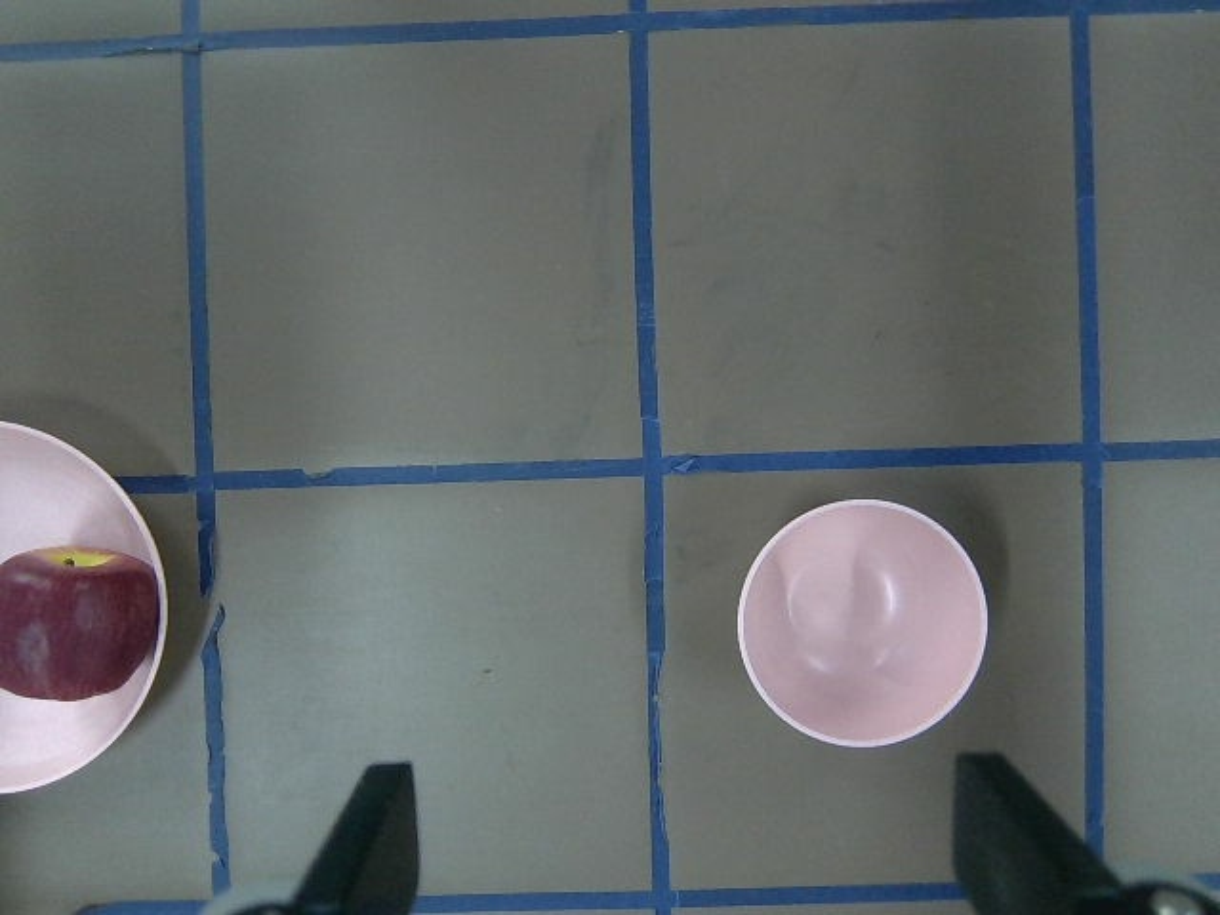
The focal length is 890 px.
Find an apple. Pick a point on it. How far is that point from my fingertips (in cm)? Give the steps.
Where the fingertips would meet: at (679, 779), depth ≈ 16.0 cm
Apple: at (79, 605), depth ≈ 40.9 cm
Ahead = object depth - fingertip depth = 40.9 - 16.0 = 24.9 cm
Right of the fingertips ≈ -25.9 cm
Down from the fingertips ≈ 0.9 cm
Total distance = √(ahead² + right² + down²) = √(24.9² + (-25.9)² + 0.9²) = 35.9 cm
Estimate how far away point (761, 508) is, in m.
0.475
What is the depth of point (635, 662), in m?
0.477
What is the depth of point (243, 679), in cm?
48.0
